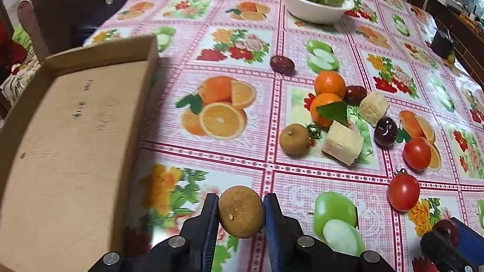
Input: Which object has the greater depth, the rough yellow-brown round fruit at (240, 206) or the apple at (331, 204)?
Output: apple
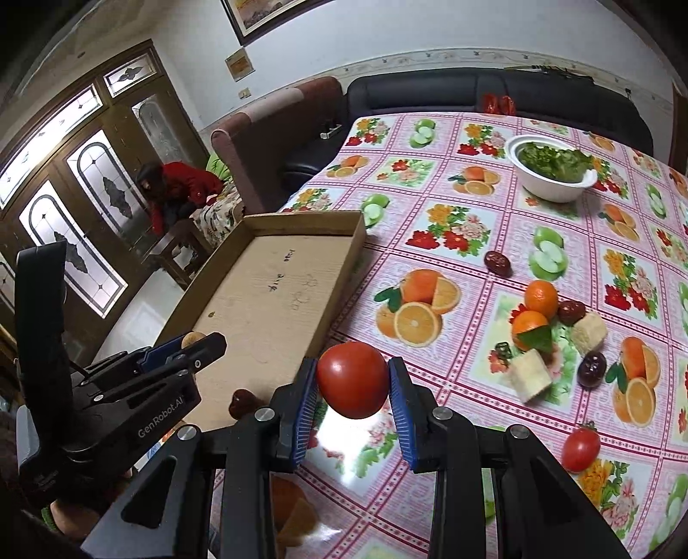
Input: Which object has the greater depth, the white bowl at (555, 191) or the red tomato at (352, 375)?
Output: white bowl
